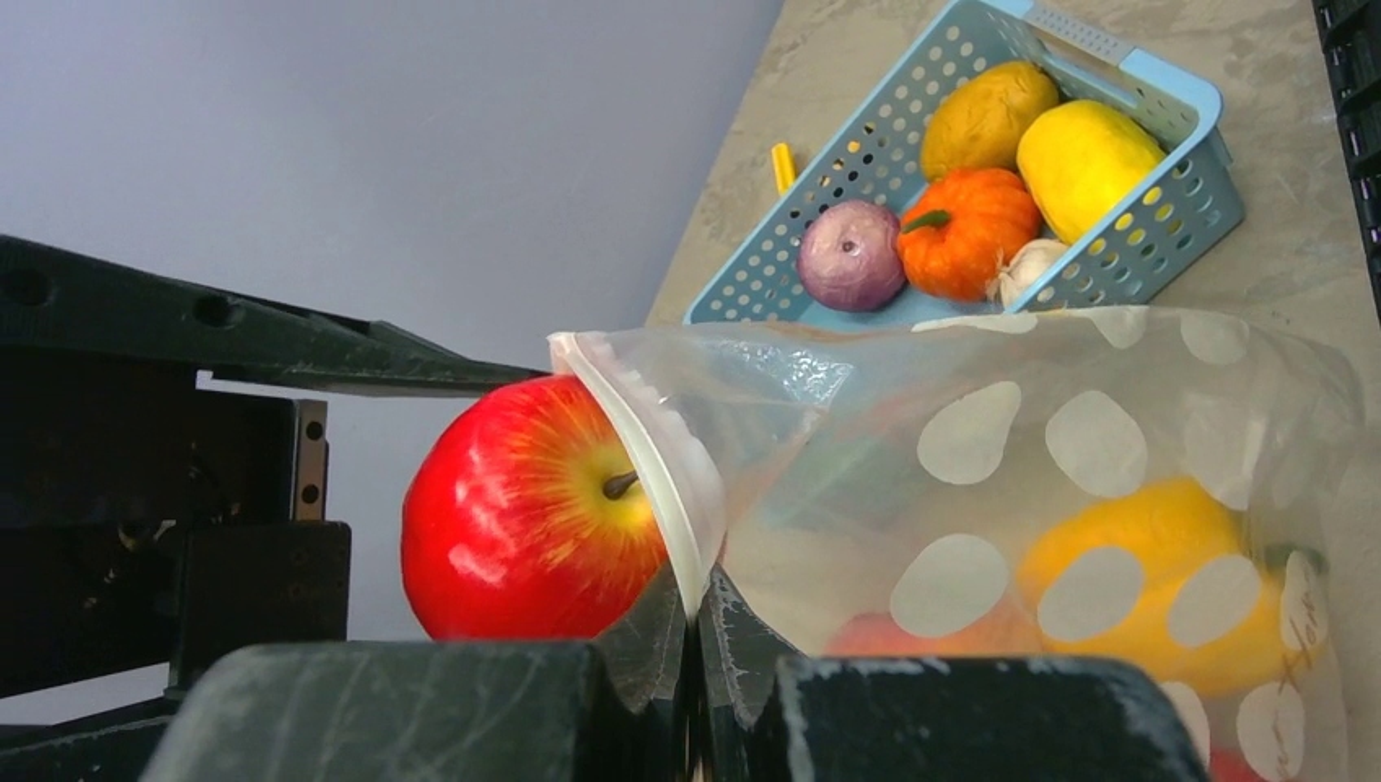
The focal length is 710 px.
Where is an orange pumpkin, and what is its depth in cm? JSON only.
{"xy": [971, 220], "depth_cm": 40.3}
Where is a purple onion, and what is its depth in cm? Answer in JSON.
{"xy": [850, 272], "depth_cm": 47.0}
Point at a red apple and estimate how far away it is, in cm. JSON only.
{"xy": [534, 553], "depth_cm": 14.3}
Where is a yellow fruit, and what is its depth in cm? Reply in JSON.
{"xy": [990, 109], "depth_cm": 42.3}
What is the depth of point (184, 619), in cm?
18.1
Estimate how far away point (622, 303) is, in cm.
76.9
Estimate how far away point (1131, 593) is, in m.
0.200
